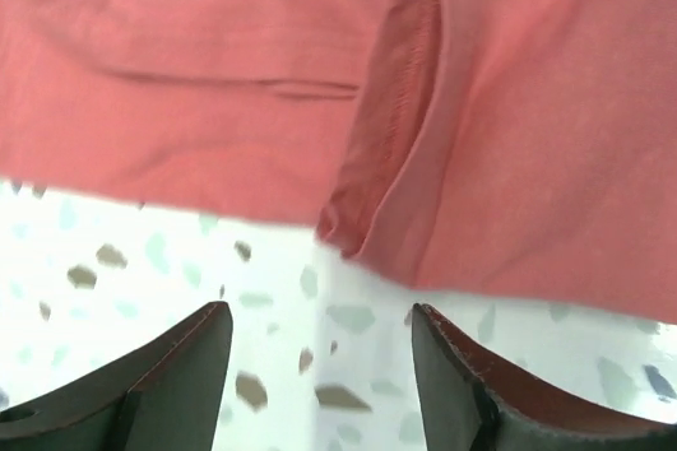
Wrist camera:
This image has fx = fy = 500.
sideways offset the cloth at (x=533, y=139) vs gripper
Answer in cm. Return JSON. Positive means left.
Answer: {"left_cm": -8.0}
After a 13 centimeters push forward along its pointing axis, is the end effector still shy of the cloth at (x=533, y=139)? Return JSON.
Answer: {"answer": false}
